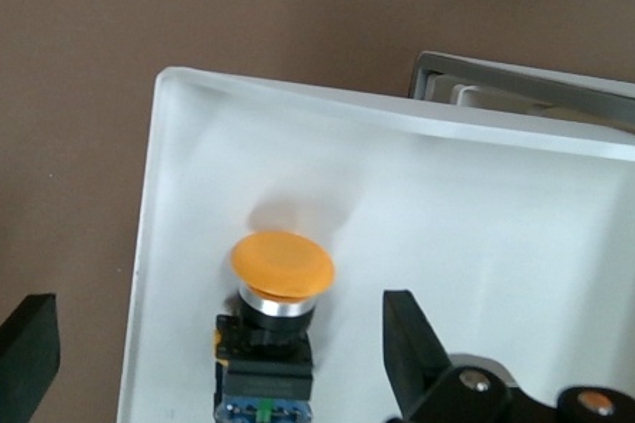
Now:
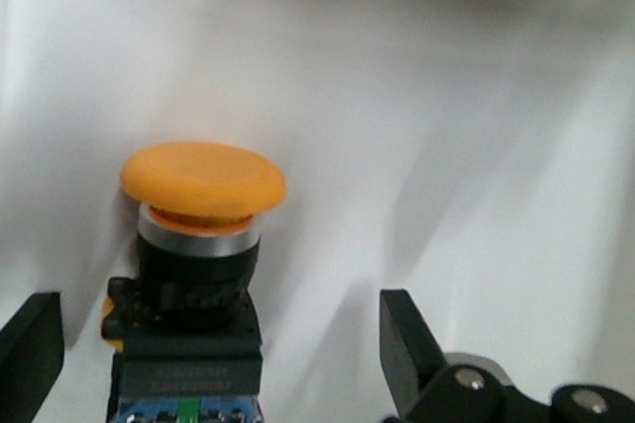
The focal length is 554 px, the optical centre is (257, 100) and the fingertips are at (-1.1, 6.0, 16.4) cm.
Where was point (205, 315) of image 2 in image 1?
[279, 349]
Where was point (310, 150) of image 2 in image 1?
[353, 237]
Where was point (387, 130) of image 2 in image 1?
[409, 225]
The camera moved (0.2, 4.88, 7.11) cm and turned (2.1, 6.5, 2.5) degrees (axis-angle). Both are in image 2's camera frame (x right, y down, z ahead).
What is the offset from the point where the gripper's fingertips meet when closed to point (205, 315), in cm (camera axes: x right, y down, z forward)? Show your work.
Match in image 1: (279, 349)
Lens distortion: small
Without the rotation = (279, 349) rotated by (-2.1, -6.5, -2.5) degrees = (227, 374)
Disparity in y = 374 - 315 = 59 px
Pixels from centre = 374 - 100 = 274 px
Depth = (focal length * move down - pixels from centre * move ahead) / disparity = (554 * 4.88 - 274 * 7.11) / 59 = (2703.52 - 1948.14) / 59 = 755.38 / 59 = 12.8 cm
Right of the camera = (x - centre x) * depth / focal length = (205 - 257) * 12.8 / 554 = -1.2 cm
Down from the camera = (y - centre y) * depth / focal length = (315 - 100) * 12.8 / 554 = 5.0 cm
Offset = (right, down, depth) - fingertips = (-1.2, 5.0, 12.8) - (-1.1, 6.0, 16.4) = (-0.1, -1.0, -3.6) cm
If I closed now, would that point be between the fingertips? maybe
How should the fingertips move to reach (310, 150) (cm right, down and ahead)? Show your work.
Match in image 1: (353, 237)
Lens distortion: small
Without the rotation = (353, 237) rotated by (-2.1, -6.5, -2.5) degrees = (296, 254)
Disparity in y = 254 - 150 = 104 px
Pixels from centre = 254 - 100 = 154 px
Depth = (focal length * move down - pixels from centre * move ahead) / disparity = (554 * 4.88 - 154 * 7.11) / 104 = (2703.52 - 1094.94) / 104 = 1608.58 / 104 = 15.5 cm
Right of the camera = (x - centre x) * depth / focal length = (310 - 257) * 15.5 / 554 = 1.5 cm
Down from the camera = (y - centre y) * depth / focal length = (150 - 100) * 15.5 / 554 = 1.4 cm
Offset = (right, down, depth) - fingertips = (1.5, 1.4, 15.5) - (-1.1, 6.0, 16.4) = (2.6, -4.6, -0.9) cm
If I closed now, would that point be between the fingertips? no
